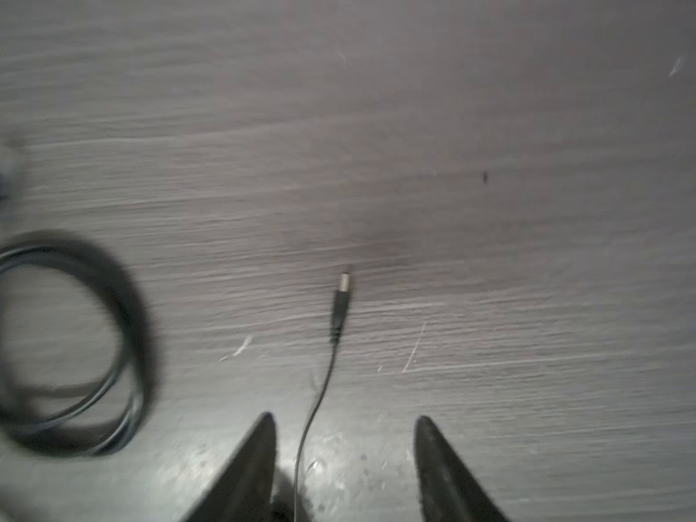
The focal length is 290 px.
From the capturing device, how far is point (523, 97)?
0.154m

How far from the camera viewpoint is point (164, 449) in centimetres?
16.1

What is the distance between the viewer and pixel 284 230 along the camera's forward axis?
0.157m

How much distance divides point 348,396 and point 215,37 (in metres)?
0.192

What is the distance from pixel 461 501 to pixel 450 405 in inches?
4.37

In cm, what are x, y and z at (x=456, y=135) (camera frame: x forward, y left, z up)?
(15.4, -5.7, 6.2)

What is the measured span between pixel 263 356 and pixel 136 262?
3.29 inches

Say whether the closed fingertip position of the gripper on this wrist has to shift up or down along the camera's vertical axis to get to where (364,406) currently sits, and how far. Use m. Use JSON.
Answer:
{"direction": "down", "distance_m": 0.023}

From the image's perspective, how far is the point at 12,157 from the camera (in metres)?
0.159

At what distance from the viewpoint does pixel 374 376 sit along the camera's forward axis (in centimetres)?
15.7

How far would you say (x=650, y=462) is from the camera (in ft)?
0.511

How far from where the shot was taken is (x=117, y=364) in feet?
0.519

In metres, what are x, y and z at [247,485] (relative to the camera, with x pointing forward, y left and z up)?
(0.068, 0.024, -0.050)

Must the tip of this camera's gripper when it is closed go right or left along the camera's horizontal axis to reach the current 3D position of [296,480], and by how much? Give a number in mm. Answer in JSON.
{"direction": "left", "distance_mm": 27}

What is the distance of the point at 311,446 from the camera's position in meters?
0.159

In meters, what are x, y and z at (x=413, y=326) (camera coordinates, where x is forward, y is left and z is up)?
(0.156, -0.035, -0.033)

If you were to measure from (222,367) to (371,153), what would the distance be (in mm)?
134

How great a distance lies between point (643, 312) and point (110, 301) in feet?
0.924

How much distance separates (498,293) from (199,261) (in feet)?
0.529

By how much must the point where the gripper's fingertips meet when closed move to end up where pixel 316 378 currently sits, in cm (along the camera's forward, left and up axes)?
(6.4, 1.7, -0.8)

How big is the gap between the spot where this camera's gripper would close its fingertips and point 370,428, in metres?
0.074

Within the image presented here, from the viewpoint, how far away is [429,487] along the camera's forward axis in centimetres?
6.5
